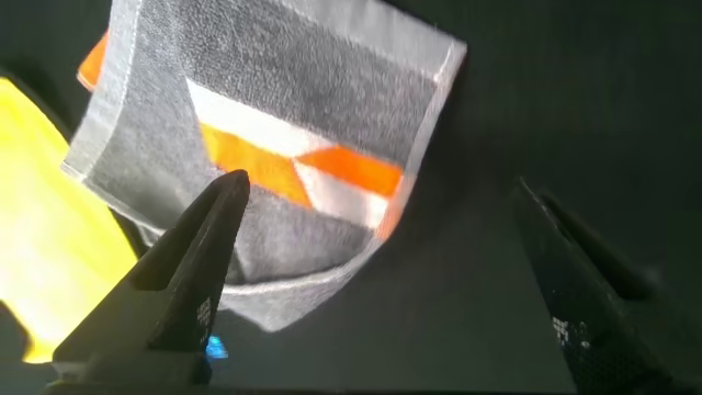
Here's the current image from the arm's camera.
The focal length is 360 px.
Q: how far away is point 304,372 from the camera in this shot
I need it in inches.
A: 11
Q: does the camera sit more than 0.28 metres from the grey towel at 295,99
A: no
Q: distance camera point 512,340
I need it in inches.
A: 8
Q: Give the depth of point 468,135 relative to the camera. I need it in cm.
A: 18
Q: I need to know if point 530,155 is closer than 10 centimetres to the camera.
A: no
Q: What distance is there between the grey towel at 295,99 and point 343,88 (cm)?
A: 2
